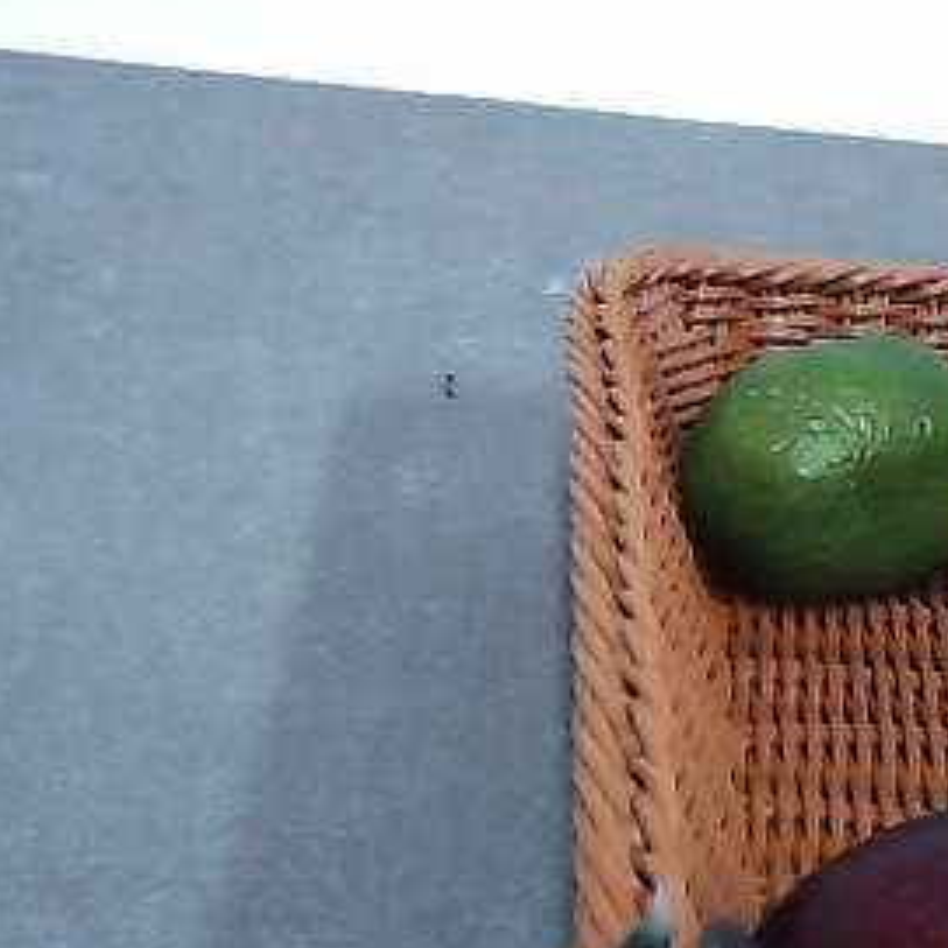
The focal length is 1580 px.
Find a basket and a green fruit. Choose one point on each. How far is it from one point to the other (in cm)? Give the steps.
Basket: pixel (750, 732), depth ≈ 32.3 cm
Green fruit: pixel (844, 456), depth ≈ 33.5 cm
Difference across the image ≈ 6.1 cm
Depth difference = 33.5 - 32.3 = 1.2 cm
Straight-line distance = sqrt(difference across the image^2 + depth difference^2) = sqrt(6.1^2 + 1.2^2) = 6.2 cm
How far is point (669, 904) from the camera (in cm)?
19.9
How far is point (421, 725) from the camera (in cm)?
33.1
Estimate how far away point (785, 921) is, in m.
0.217
